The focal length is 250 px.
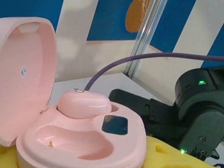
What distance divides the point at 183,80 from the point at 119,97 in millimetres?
77

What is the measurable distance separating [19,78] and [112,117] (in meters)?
0.04

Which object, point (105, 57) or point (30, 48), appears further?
point (105, 57)

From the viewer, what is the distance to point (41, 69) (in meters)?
0.10

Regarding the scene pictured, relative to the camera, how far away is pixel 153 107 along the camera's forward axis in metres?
0.31

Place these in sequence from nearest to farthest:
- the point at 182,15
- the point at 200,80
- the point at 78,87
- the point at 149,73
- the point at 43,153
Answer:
the point at 43,153, the point at 200,80, the point at 78,87, the point at 182,15, the point at 149,73

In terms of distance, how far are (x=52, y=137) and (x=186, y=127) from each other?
214mm

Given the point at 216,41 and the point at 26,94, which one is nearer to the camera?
the point at 26,94

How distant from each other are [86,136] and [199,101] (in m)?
0.21

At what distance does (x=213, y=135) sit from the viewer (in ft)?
0.86

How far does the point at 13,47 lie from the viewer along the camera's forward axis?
0.254 feet

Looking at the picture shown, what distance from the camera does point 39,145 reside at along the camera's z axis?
70 mm

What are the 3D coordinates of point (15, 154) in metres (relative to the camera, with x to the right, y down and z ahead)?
(-0.029, 0.021, 0.075)

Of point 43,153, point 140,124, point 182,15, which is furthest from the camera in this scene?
point 182,15

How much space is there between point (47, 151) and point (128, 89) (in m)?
0.81

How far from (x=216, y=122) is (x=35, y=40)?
0.21 metres

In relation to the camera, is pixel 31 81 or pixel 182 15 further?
pixel 182 15

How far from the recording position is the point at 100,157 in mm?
73

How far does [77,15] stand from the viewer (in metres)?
0.70

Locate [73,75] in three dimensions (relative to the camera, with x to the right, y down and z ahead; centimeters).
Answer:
(-13.0, -2.8, 82.7)

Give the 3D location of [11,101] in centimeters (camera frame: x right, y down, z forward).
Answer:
(-3.3, 0.6, 8.0)

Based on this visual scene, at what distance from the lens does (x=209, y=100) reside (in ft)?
0.86

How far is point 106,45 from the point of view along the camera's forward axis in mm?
864
